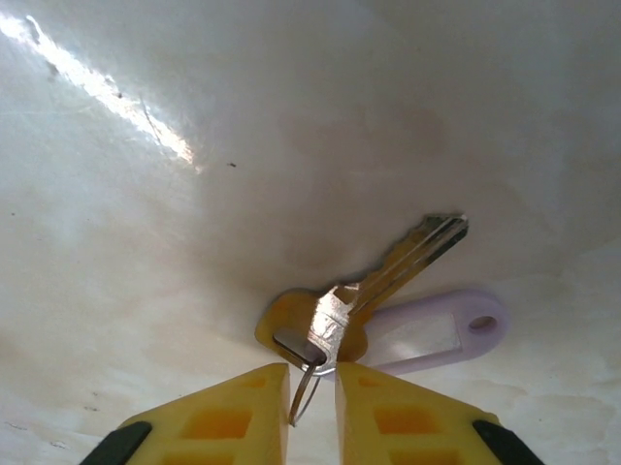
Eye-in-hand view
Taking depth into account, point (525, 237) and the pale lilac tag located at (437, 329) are 30 millimetres apart.
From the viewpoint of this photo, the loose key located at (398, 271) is 79 millimetres away.
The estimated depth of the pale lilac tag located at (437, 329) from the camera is 92 millimetres.
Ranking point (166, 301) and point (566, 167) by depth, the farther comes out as point (166, 301).
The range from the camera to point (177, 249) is 77 millimetres.
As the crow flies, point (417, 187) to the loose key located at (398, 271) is 20 millimetres.
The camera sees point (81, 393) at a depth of 110 millimetres.
